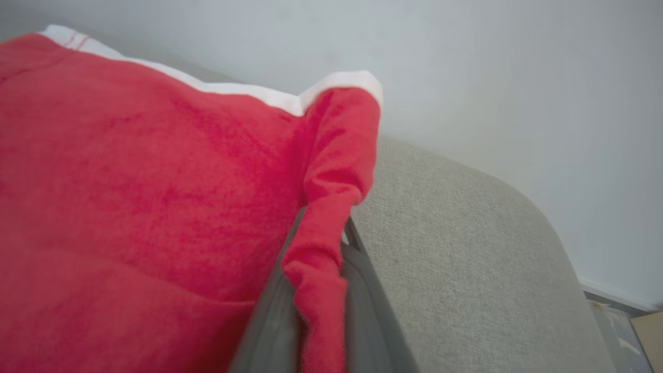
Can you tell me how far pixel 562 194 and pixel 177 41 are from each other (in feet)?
2.181

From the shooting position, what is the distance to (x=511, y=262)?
19.4 centimetres

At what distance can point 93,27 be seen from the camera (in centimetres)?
34.6

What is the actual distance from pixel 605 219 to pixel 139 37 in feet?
2.764

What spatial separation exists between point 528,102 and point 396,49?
19.6 centimetres

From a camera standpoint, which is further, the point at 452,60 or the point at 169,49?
the point at 169,49

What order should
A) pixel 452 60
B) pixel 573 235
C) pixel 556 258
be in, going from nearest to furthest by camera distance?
pixel 556 258 → pixel 452 60 → pixel 573 235

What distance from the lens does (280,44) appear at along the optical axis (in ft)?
1.092

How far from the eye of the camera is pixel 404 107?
367 millimetres

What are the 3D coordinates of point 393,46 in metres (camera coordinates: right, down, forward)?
(0.077, -0.202, 0.315)

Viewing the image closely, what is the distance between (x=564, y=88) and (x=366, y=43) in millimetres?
264

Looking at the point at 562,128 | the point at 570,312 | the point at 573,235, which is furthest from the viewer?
the point at 573,235

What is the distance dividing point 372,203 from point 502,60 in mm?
283

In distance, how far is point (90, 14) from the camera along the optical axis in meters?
0.333

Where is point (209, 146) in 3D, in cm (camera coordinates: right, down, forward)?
(-9.7, -4.7, 19.7)

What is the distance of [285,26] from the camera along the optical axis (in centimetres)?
31.6

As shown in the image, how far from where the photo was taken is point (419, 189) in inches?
8.42

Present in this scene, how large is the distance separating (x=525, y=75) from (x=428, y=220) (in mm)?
276

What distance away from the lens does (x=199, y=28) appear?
0.332 m

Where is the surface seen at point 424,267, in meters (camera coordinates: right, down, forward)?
(0.060, 0.040, 0.163)

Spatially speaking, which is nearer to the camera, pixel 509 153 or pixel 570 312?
pixel 570 312

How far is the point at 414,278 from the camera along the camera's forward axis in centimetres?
15.5

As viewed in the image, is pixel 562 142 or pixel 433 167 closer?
pixel 433 167
